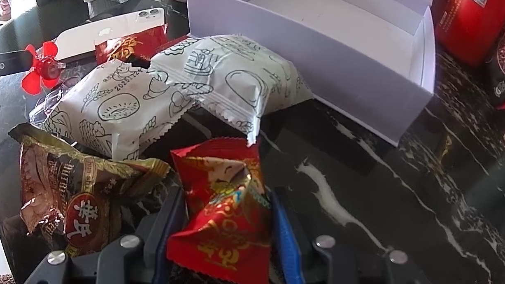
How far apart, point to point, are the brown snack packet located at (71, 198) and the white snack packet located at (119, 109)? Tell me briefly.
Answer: They're about 6.3cm apart.
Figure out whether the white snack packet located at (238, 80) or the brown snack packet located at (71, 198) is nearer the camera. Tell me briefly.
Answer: I'd say the brown snack packet.
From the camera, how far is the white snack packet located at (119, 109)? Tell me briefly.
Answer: Estimated at 14.3cm.
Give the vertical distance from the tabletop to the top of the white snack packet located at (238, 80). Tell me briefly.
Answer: It reaches 5.9cm.
